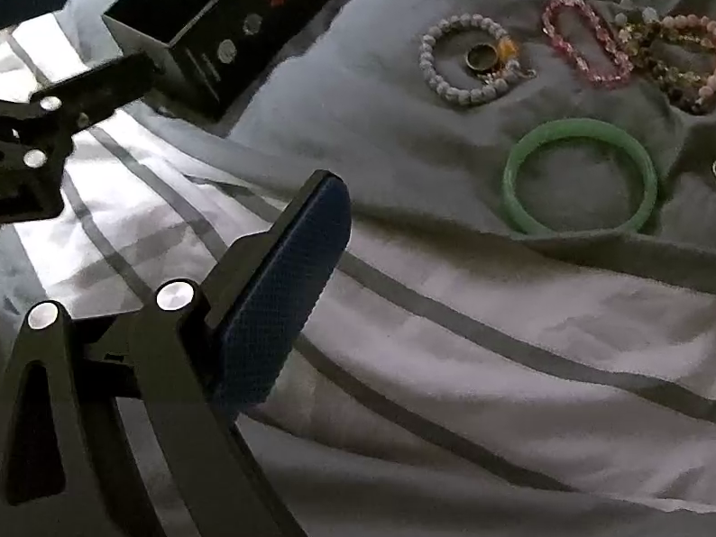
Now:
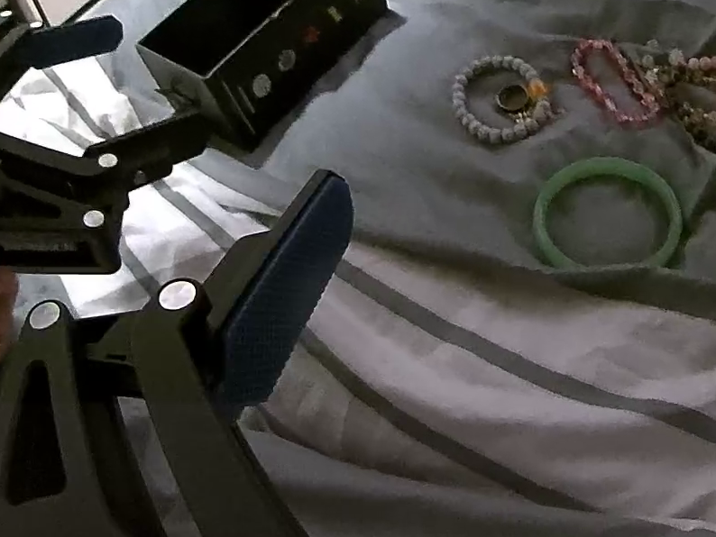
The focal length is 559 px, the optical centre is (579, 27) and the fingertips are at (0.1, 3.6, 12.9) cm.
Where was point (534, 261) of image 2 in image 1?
[503, 227]
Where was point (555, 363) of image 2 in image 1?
[526, 334]
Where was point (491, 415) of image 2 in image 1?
[462, 391]
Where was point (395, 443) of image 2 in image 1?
[364, 422]
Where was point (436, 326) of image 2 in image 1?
[404, 297]
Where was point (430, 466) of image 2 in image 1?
[400, 445]
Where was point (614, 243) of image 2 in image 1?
[586, 207]
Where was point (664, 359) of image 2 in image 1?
[640, 329]
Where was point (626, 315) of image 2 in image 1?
[600, 283]
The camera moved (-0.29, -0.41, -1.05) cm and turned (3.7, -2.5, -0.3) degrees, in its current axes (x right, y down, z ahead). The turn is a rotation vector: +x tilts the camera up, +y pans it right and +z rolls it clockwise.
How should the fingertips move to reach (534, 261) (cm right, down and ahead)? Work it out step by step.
In image 1: (503, 227)
Lens distortion: too large to triangulate
Depth ≈ 24.6 cm
Right of the camera ≈ -2.1 cm
Down from the camera ≈ 11.0 cm
Offset = (right, down, depth) - fingertips = (-2.1, 11.0, 24.6) - (0.1, 3.6, 12.9) = (-2.2, 7.4, 11.7) cm
Would the fingertips close on that exact spot? no
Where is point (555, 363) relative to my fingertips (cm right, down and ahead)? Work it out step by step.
In image 1: (526, 334)
Lens distortion: too large to triangulate
Depth ≈ 19.1 cm
Right of the camera ≈ -1.0 cm
Down from the camera ≈ 13.2 cm
Offset = (right, down, depth) - fingertips = (-1.0, 13.2, 19.1) - (0.1, 3.6, 12.9) = (-1.1, 9.6, 6.2) cm
Would the fingertips close on that exact spot? no
